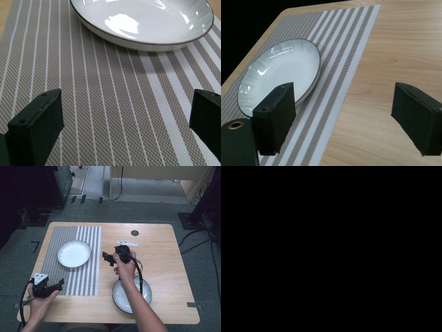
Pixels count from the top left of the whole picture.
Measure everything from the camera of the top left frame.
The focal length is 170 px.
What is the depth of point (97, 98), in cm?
15.7
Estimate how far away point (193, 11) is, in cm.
24.0
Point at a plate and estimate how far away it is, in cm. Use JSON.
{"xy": [141, 19], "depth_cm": 23.7}
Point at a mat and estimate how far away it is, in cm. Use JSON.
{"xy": [103, 124], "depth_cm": 14.3}
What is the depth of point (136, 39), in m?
0.210
